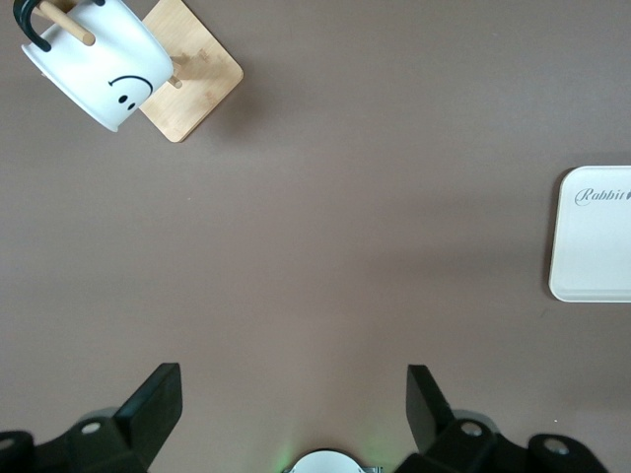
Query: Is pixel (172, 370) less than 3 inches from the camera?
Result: no
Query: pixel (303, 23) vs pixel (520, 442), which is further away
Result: pixel (520, 442)
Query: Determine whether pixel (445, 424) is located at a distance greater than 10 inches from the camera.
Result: no
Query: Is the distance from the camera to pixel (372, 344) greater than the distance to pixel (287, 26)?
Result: yes
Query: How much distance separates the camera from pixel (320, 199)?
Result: roughly 24.6 inches
